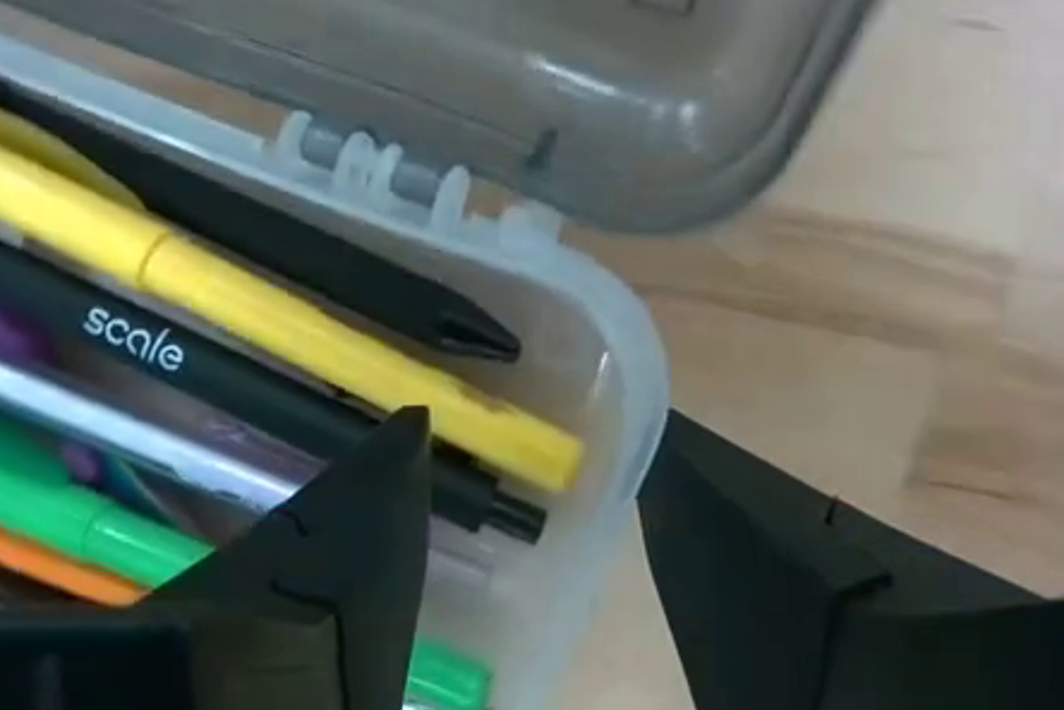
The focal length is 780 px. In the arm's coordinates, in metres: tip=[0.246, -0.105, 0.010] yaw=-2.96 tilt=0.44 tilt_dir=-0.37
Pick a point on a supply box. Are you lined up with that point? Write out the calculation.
Supply box: pixel (612, 404)
Going straight down, the gripper lands at: (558, 444)
Offset right in the image: about 0.004 m
Offset up in the image: about 0.002 m
Image right, in the arm's axes = (cos(yaw), sin(yaw)) = (cos(-2.96), sin(-2.96)) = (-0.984, -0.181)
Image up, in the arm's axes = (-sin(yaw), cos(yaw)) = (0.181, -0.984)
Move = offset right * image right + offset up * image up = 0.004 * (-0.984, -0.181) + 0.002 * (0.181, -0.984) = (-0.004, -0.003) m
New position = tip + move = (0.246, -0.105) + (-0.004, -0.003) = (0.242, -0.108) m
Distance to move = sqrt((-0.004)^2 + (-0.003)^2) = 0.005 m
Lined up (within 0.02 m)? 0.005 < 0.02, so yes
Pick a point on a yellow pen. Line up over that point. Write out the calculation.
Yellow pen: pixel (192, 267)
Going straight down, the gripper lands at: (558, 444)
Offset right in the image: about -0.051 m
Offset up in the image: about 0.025 m
Image right, in the arm's axes = (cos(yaw), sin(yaw)) = (cos(-2.96), sin(-2.96)) = (-0.984, -0.181)
Image up, in the arm's axes = (-sin(yaw), cos(yaw)) = (0.181, -0.984)
Move = offset right * image right + offset up * image up = -0.051 * (-0.984, -0.181) + 0.025 * (0.181, -0.984) = (0.055, -0.015) m
New position = tip + move = (0.246, -0.105) + (0.055, -0.015) = (0.301, -0.120) m
Distance to move = sqrt(0.055^2 + (-0.015)^2) = 0.057 m
Lined up to begin with (within 0.02 m)? 0.057 >= 0.02, so no
